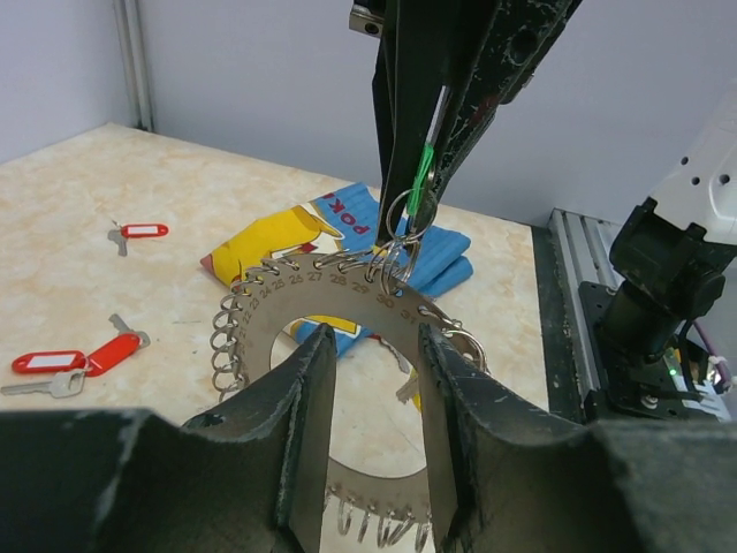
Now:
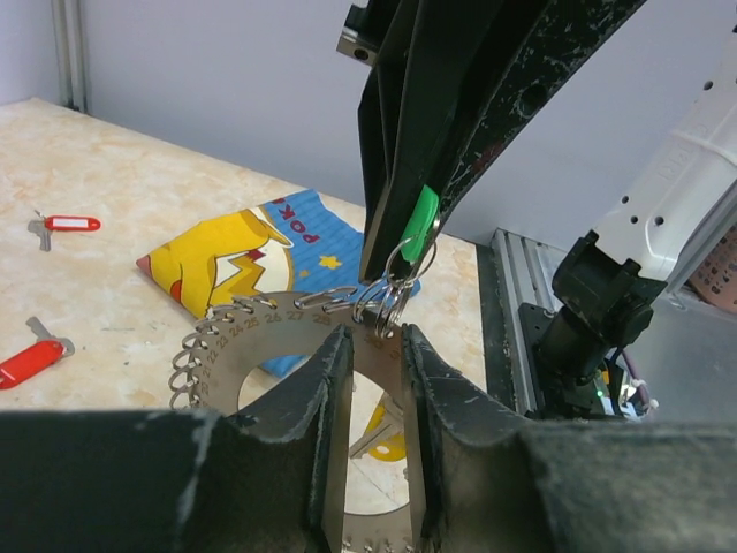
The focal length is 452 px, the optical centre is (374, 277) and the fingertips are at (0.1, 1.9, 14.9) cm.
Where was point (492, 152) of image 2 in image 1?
[488, 104]
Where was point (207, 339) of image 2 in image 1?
[242, 300]
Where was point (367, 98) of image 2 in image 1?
[379, 71]
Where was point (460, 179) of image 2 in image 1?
[459, 133]
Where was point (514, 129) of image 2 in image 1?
[508, 78]
